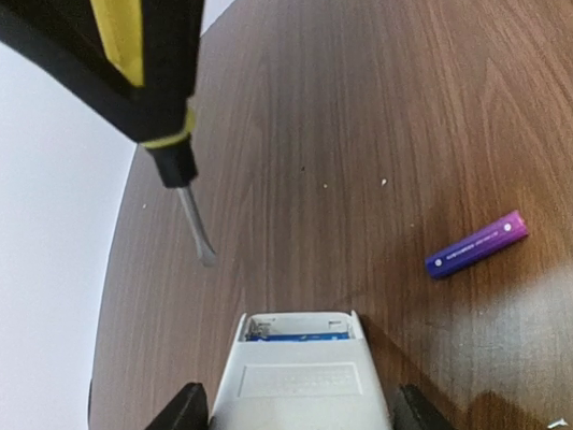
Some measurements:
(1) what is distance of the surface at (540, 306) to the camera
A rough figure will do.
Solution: About 0.10 metres
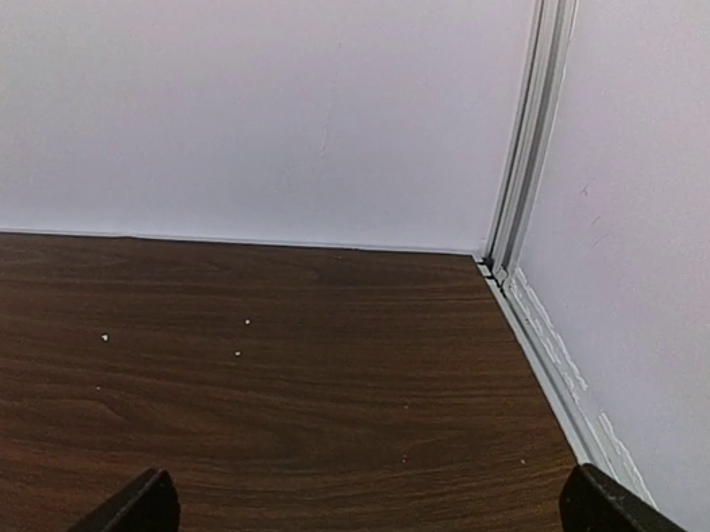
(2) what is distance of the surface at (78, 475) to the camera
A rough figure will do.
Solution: About 0.21 metres
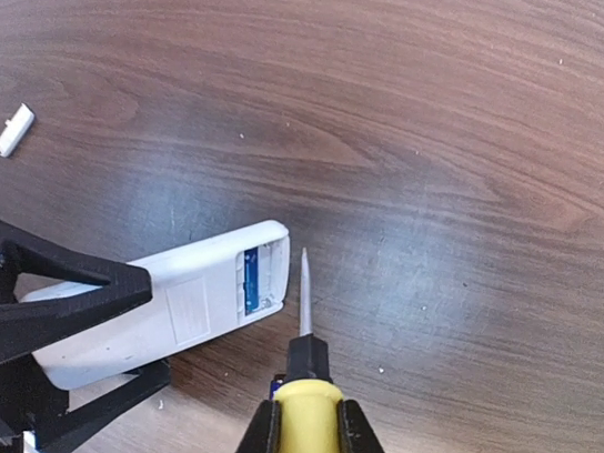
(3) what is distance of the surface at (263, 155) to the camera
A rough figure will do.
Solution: About 0.24 metres
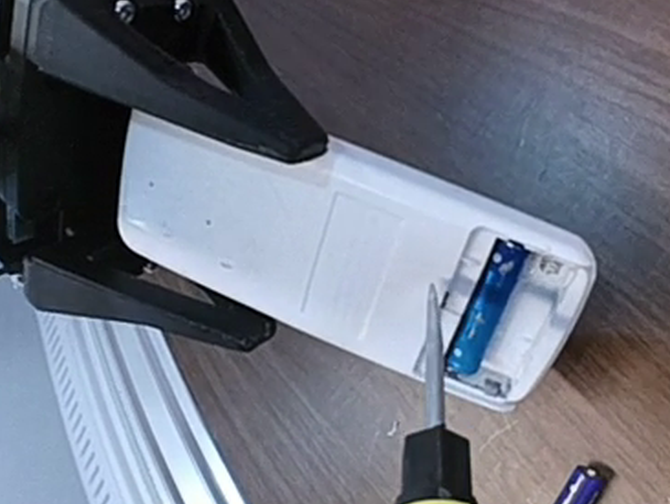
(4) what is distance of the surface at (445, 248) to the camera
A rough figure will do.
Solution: About 0.15 metres
